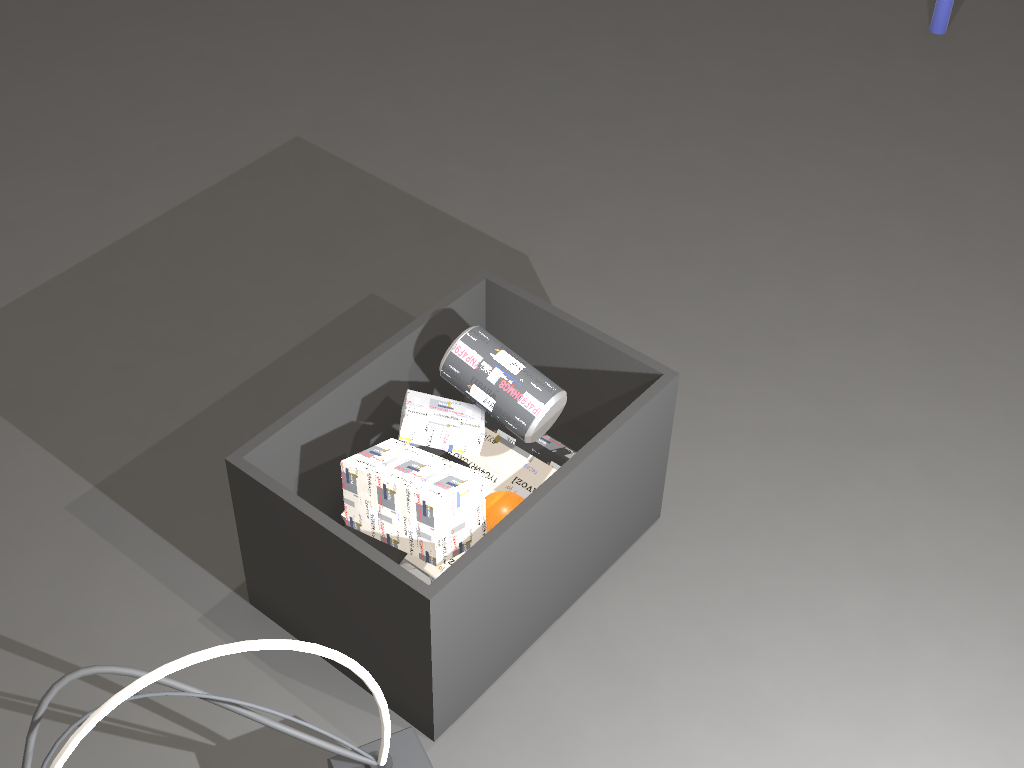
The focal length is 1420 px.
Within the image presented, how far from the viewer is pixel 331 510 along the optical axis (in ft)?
4.962

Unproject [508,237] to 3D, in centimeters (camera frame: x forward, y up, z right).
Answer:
(196.1, 20.3, -0.5)

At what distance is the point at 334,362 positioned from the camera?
5.798 ft

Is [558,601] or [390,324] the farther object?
[390,324]

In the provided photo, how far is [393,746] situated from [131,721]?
0.998 ft

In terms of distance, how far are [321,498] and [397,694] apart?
0.761 feet

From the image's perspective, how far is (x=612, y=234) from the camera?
77.59 inches

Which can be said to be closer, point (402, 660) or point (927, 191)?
point (402, 660)

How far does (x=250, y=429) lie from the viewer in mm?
1678

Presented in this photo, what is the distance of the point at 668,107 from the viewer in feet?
7.260

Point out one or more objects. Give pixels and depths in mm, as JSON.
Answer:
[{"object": "box", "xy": [414, 500], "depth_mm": 1298}]

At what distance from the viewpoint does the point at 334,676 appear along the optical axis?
1.426 meters

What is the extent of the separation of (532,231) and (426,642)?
32.98 inches

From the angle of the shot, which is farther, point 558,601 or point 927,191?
point 927,191

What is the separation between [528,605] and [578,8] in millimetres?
1352

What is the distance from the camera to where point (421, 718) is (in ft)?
4.472

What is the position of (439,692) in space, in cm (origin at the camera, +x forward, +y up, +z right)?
(132.8, -28.9, -6.8)

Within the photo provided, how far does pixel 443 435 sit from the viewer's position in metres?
1.404
